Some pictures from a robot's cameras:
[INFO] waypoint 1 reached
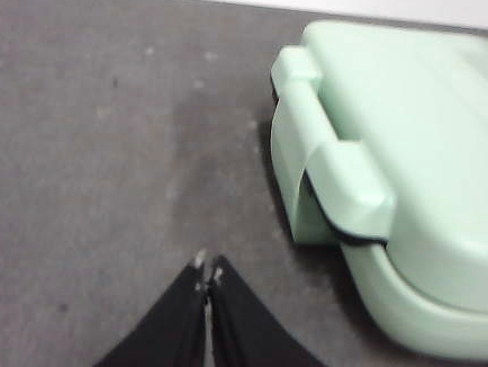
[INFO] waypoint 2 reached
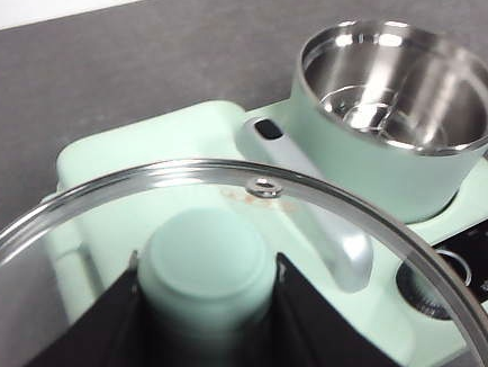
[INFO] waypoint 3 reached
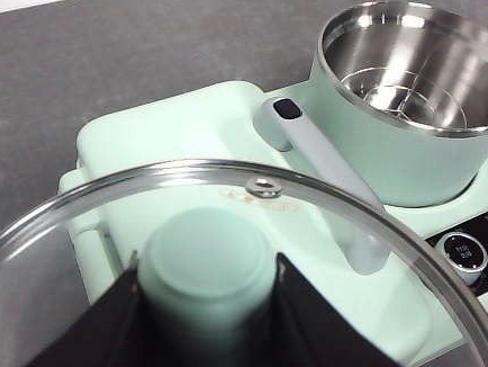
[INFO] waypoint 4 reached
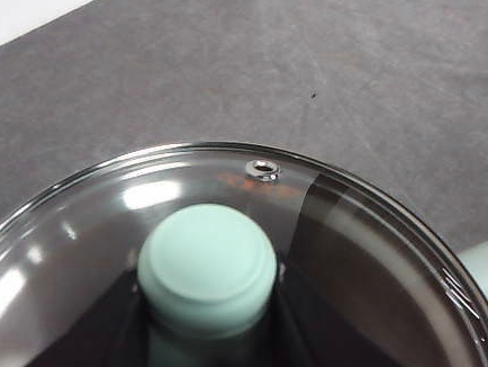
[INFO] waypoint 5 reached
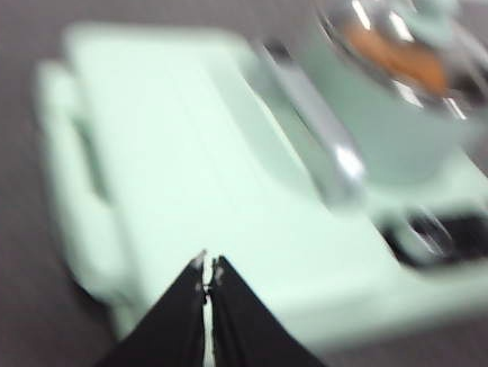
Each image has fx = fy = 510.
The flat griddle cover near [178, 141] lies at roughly 34 cm from the camera.
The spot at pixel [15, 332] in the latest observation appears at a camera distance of 31 cm.
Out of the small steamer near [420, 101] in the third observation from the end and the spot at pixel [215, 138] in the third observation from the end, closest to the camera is the spot at pixel [215, 138] in the third observation from the end.
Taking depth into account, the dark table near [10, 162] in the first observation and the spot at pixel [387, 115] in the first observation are 24 cm apart.
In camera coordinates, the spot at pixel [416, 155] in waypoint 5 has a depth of 40 cm.
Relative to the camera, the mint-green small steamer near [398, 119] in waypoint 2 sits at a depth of 47 cm.
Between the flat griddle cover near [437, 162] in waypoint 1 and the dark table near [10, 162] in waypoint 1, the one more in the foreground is the flat griddle cover.
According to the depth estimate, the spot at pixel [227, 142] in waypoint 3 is 40 cm from the camera.
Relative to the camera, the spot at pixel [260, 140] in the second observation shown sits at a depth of 37 cm.
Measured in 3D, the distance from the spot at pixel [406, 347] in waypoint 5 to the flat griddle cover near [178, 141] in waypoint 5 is 23 cm.
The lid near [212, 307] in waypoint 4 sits 10 cm from the camera.
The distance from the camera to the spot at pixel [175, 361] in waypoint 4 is 11 cm.
